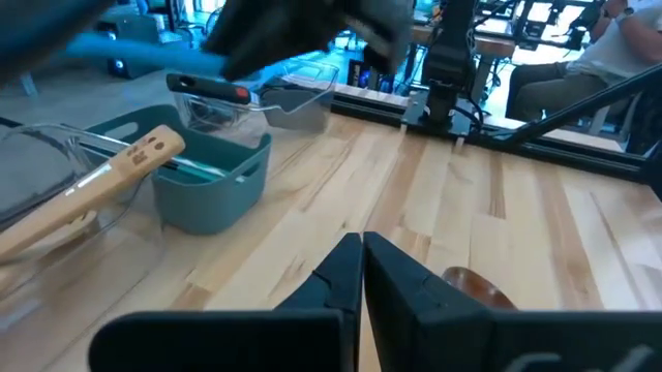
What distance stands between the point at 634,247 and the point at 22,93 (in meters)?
3.879

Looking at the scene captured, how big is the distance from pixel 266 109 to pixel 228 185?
135 millimetres

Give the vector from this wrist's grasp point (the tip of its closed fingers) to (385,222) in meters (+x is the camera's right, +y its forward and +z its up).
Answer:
(0.055, 0.309, -0.023)

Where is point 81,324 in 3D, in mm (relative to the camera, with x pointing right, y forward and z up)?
(-210, 276, -113)

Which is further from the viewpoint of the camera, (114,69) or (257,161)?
(114,69)

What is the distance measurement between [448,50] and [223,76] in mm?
447

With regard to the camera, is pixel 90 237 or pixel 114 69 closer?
pixel 90 237

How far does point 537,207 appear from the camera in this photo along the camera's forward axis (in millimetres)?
471

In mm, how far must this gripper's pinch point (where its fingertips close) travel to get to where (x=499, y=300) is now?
260

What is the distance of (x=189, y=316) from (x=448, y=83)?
62.9cm

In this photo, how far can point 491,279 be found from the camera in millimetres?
354

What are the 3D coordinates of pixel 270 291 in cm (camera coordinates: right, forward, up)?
(-6.0, 32.0, -9.8)

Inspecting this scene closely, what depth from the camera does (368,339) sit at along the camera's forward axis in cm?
28.8

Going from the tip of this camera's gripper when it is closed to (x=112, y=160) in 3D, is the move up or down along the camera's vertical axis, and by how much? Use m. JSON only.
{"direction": "up", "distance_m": 0.044}

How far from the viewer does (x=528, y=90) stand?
190.0 centimetres

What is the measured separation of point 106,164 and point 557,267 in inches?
18.57

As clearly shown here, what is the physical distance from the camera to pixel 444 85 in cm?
59.8

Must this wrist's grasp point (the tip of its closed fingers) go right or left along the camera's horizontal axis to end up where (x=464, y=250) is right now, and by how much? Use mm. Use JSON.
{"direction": "right", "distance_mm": 143}

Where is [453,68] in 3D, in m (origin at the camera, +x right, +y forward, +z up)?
(0.203, 0.561, 0.203)

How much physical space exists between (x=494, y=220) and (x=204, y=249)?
360mm

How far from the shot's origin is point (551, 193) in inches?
19.91

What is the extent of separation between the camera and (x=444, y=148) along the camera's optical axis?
60.5cm

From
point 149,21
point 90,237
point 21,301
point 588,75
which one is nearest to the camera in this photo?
point 21,301

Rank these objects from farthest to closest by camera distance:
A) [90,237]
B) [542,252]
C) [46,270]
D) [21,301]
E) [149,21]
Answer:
[149,21] → [542,252] → [90,237] → [46,270] → [21,301]

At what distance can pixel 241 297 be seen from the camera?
0.312 metres

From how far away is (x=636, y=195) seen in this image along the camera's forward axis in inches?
20.49

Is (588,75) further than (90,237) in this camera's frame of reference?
Yes
